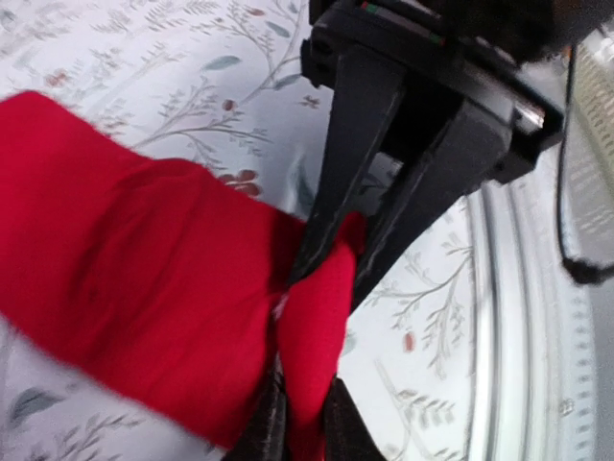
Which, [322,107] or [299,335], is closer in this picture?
[299,335]

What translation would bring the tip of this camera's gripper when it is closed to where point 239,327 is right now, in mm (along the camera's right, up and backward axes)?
(-21, 20, -4)

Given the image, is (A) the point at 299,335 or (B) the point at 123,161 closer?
(A) the point at 299,335

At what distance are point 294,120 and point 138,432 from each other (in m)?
0.150

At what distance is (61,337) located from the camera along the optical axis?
8.0cm

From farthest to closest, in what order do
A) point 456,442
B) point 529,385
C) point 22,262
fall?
point 529,385 > point 456,442 > point 22,262

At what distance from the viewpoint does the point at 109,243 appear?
0.314 feet

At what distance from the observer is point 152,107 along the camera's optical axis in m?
0.137

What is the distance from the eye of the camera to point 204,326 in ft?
0.311

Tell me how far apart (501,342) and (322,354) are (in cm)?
11.0

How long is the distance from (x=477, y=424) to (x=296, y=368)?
0.099m

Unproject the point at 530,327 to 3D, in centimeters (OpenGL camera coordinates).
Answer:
(12.6, -5.7, -14.7)

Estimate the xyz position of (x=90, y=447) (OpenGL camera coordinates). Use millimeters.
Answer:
(-69, -71, -73)

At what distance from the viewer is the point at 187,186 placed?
0.371 ft

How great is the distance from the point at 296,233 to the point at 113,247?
0.066 meters

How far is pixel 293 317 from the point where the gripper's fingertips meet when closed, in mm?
25

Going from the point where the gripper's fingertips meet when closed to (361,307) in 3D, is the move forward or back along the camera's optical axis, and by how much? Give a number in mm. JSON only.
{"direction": "forward", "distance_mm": 31}

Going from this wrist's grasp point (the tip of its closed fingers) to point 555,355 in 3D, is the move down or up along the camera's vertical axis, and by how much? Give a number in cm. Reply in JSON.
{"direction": "down", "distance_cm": 2.5}

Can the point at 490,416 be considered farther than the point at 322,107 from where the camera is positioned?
No

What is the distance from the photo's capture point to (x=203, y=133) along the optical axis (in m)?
0.139

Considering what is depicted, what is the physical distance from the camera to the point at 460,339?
0.132 meters

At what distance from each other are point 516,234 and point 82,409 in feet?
0.770

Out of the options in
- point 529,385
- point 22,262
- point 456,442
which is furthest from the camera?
point 529,385

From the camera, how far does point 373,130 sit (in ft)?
0.288

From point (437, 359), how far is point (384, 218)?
2.92 inches

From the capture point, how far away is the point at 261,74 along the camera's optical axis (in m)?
0.168

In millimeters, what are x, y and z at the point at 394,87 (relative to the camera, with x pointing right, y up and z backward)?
(26, 39, -85)
